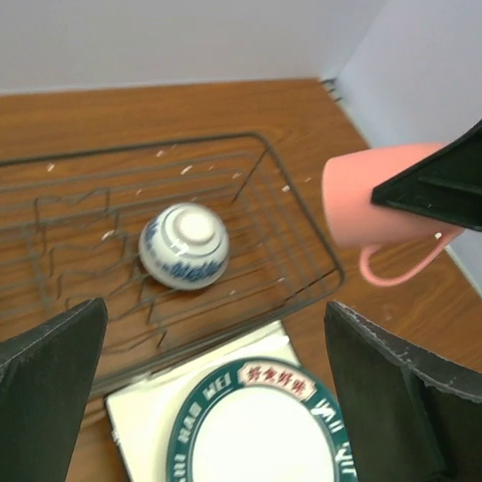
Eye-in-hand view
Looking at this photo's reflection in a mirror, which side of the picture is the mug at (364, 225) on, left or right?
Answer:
left
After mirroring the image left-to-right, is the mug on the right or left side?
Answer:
left
